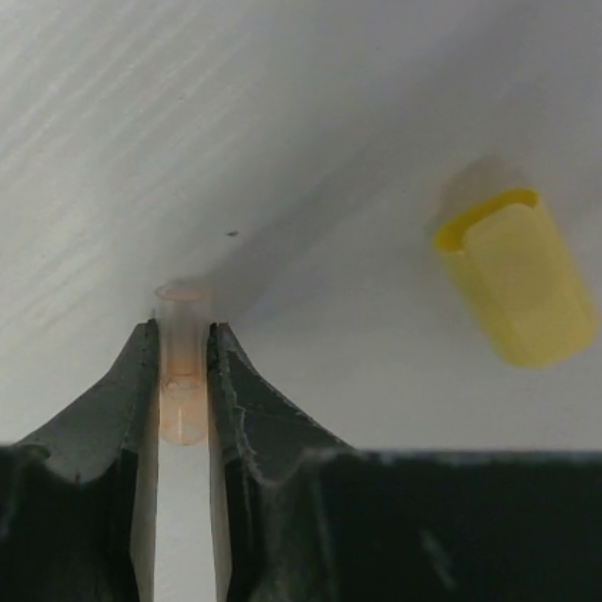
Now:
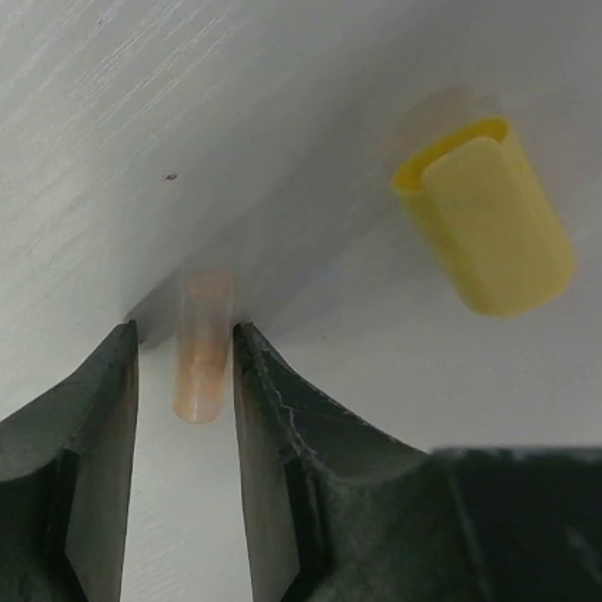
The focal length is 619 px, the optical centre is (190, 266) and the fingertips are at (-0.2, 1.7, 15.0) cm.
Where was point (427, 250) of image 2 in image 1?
[464, 304]
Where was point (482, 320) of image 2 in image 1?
[513, 370]
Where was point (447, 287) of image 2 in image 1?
[481, 339]
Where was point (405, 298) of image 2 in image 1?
[441, 350]
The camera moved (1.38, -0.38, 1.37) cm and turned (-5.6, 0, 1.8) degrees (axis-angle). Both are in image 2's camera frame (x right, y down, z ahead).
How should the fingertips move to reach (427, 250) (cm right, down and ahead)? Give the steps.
In image 1: (464, 304)
Lens distortion: small
Corrected for the turn = (464, 304) rotated by (5.6, 0, -1.8) degrees = (464, 235)
Parallax in x = 464 − 427 = 37 px
Pixels from centre = 464 − 190 = 274 px
Depth = (focal length × move right − pixels from centre × move ahead) ÷ parallax = (619 × 1.38 − 274 × 1.37) ÷ 37 = (854.22 − 375.38) ÷ 37 = 478.84 ÷ 37 = 12.9 cm
Right of the camera = (x − centre x) × depth ÷ focal length = (427 − 190) × 12.9 ÷ 619 = 4.9 cm
Down from the camera = (y − centre y) × depth ÷ focal length = (250 − 266) × 12.9 ÷ 619 = -0.3 cm
From the fingertips = (right, down, depth) − fingertips = (4.9, -0.3, 12.9) − (-0.2, 1.7, 15.0) = (5.1, -2.0, -2.1) cm
Between the fingers? no
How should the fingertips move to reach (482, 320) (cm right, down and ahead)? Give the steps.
In image 1: (513, 370)
Lens distortion: small
Corrected for the turn = (513, 370) rotated by (5.6, 0, -1.8) degrees = (512, 299)
Parallax in x = 512 − 482 = 30 px
Pixels from centre = 512 − 190 = 322 px
Depth = (focal length × move right − pixels from centre × move ahead) ÷ parallax = (619 × 1.38 − 322 × 1.37) ÷ 30 = (854.22 − 441.14) ÷ 30 = 413.08 ÷ 30 = 13.8 cm
Right of the camera = (x − centre x) × depth ÷ focal length = (482 − 190) × 13.8 ÷ 619 = 6.5 cm
Down from the camera = (y − centre y) × depth ÷ focal length = (320 − 266) × 13.8 ÷ 619 = 1.2 cm
From the fingertips = (right, down, depth) − fingertips = (6.5, 1.2, 13.8) − (-0.2, 1.7, 15.0) = (6.7, -0.5, -1.2) cm
Between the fingers? no
